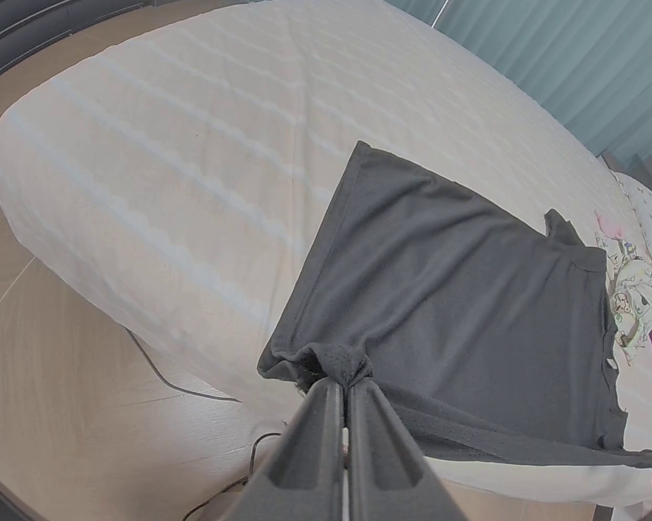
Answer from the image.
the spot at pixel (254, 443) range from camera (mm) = 523
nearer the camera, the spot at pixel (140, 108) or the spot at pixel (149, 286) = spot at pixel (149, 286)
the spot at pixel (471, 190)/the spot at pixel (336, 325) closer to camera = spot at pixel (336, 325)
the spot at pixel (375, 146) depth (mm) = 364
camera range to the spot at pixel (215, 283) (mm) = 227
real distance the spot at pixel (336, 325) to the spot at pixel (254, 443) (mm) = 477
